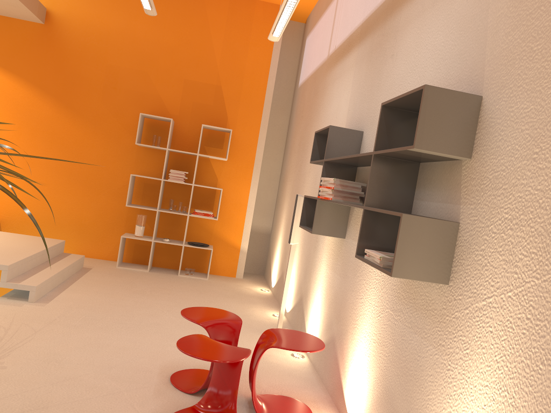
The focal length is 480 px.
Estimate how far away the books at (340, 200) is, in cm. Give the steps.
Edges: (317, 196), (362, 203)
Physical size: about 31.0 cm
Size in pixels = sqrt((362 - 317)^2 + (203 - 196)^2) = 46 px
Distance from the camera = focal length * physical size / size in pixels = 480 * 31.0 / 46 = 323.5 cm
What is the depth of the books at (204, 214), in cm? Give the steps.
Edges: (192, 213), (213, 215)
Physical size: about 28.4 cm
Size in pixels = sqrt((213 - 192)^2 + (215 - 213)^2) = 21 px
Distance from the camera = focal length * physical size / size in pixels = 480 * 28.4 / 21 = 649.1 cm
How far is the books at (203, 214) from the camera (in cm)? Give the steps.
Edges: (192, 213), (213, 215)
Physical size: about 27.8 cm
Size in pixels = sqrt((213 - 192)^2 + (215 - 213)^2) = 21 px
Distance from the camera = focal length * physical size / size in pixels = 480 * 27.8 / 21 = 635.4 cm
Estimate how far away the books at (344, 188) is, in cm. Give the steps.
Edges: (319, 185), (361, 191)
Physical size: about 28.6 cm
Size in pixels = sqrt((361 - 319)^2 + (191 - 185)^2) = 42 px
Distance from the camera = focal length * physical size / size in pixels = 480 * 28.6 / 42 = 326.9 cm
